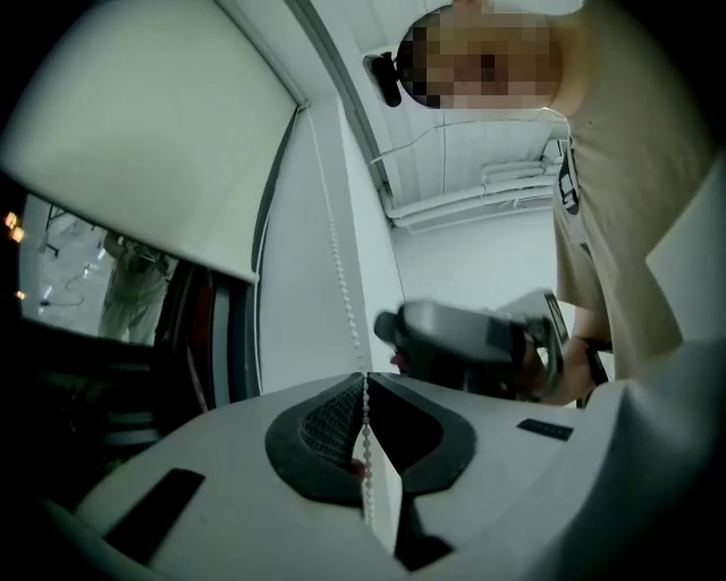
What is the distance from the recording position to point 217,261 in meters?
0.267

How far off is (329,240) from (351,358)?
21.1 centimetres

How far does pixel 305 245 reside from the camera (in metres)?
0.329

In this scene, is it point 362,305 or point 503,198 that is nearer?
point 362,305

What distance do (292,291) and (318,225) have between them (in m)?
0.143

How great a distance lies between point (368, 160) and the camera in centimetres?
130.9

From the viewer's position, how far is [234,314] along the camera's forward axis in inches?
11.87

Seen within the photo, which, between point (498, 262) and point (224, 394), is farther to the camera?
point (498, 262)

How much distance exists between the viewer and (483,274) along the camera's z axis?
1620mm

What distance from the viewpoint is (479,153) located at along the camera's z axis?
125.8cm

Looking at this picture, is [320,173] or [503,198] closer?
[320,173]

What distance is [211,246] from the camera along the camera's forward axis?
0.259 metres

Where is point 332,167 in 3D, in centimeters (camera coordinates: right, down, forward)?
(-7.8, -30.7, 37.1)

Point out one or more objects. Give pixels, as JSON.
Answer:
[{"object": "blind", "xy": [148, 146]}]

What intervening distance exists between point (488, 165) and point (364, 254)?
2.134m

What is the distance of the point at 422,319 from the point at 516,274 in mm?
2157

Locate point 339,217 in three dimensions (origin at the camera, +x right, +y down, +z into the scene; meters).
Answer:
(-0.048, -0.142, 0.317)

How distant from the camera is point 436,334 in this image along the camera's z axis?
0.282 feet
